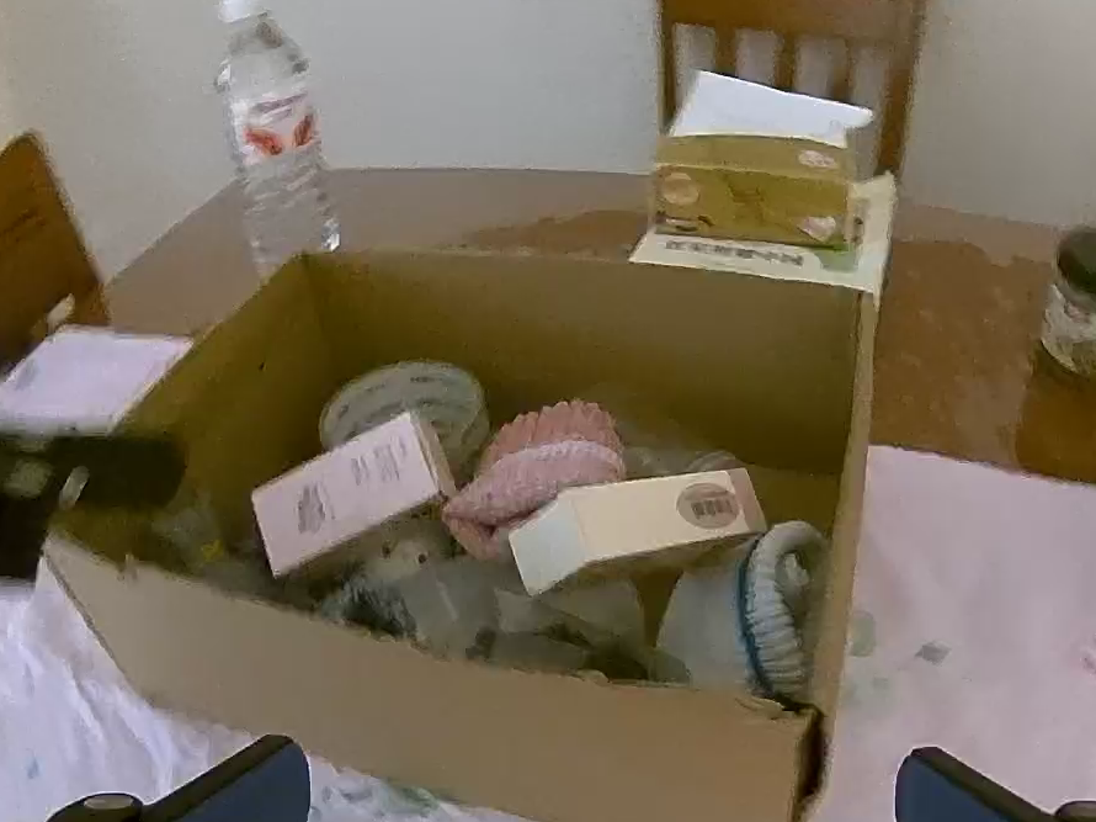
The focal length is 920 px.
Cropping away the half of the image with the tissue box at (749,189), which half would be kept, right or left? left
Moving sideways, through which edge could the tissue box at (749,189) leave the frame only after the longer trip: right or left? left
